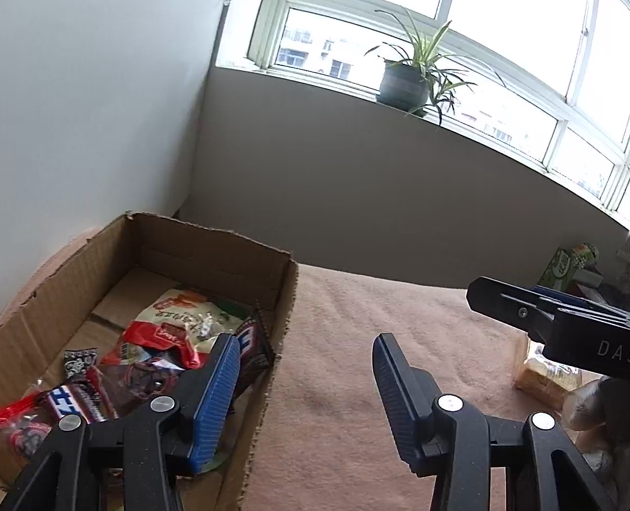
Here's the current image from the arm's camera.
Q: What depth does the camera see pixel [431, 14] at? Reply in plain English.
A: It's 112.2 centimeters away.
Q: the depth at pixel [296, 55]? Reply in plain English.
A: Somewhere near 125.0 centimeters.
Q: Distance of pixel [278, 335] from camera < 17 centimeters? Reply YES or NO.
A: NO
Q: Pixel [483, 506] — depth? Reply in plain English.
A: Pixel [483, 506] sits about 4.2 centimeters away.
Q: What's the 3D distance pixel [296, 55] to pixel [158, 181]? Reply in plain English.
A: Around 106.1 centimeters.
